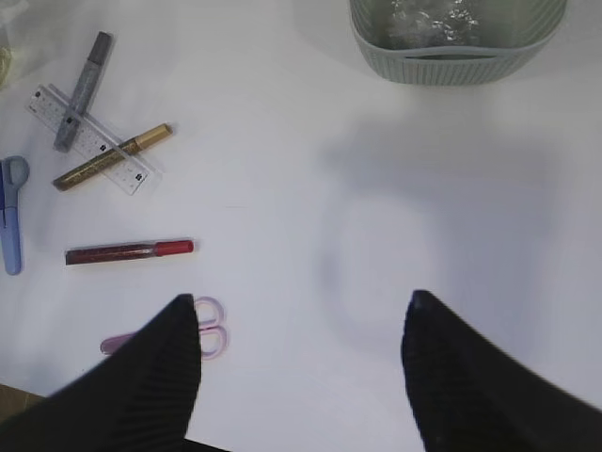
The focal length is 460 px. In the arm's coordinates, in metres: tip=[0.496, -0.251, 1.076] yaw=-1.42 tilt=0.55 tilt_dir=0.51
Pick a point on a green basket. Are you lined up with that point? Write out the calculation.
Green basket: pixel (517, 27)
Where the gripper would land: (362, 263)
Offset right in the image ≈ 0.132 m
Offset up in the image ≈ 0.193 m
Image right, in the arm's axes = (cos(yaw), sin(yaw)) = (cos(-1.42), sin(-1.42)) = (0.150, -0.989)
Image up, in the arm's axes = (-sin(yaw), cos(yaw)) = (0.989, 0.150)
Move = offset right × image right + offset up × image up = 0.132 × (0.150, -0.989) + 0.193 × (0.989, 0.150) = (0.211, -0.102) m
Goal = tip + move = (0.496, -0.251) + (0.211, -0.102) = (0.707, -0.353) m
Distance to move = √(0.211² + (-0.102)²) = 0.234 m
Lined up (within 0.02 m)? 0.234 ≥ 0.02, so no
